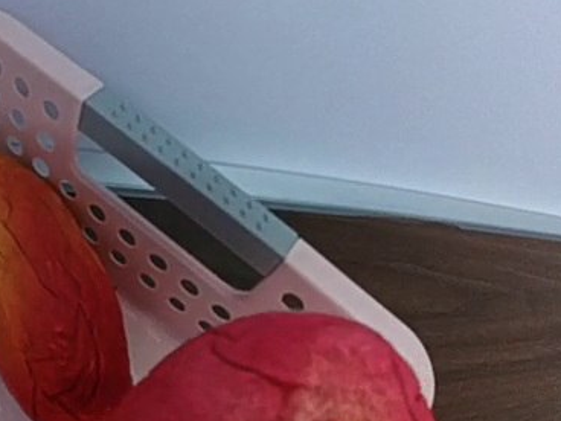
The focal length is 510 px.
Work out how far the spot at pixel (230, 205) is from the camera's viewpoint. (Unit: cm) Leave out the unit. 15.3
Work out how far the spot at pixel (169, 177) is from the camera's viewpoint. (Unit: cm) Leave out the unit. 15.2
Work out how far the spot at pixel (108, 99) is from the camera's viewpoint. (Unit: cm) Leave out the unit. 15.3
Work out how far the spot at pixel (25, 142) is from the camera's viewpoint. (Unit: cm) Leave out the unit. 17.4
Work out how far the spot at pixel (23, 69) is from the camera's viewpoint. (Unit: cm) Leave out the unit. 15.2
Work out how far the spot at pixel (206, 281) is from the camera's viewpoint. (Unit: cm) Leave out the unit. 17.5
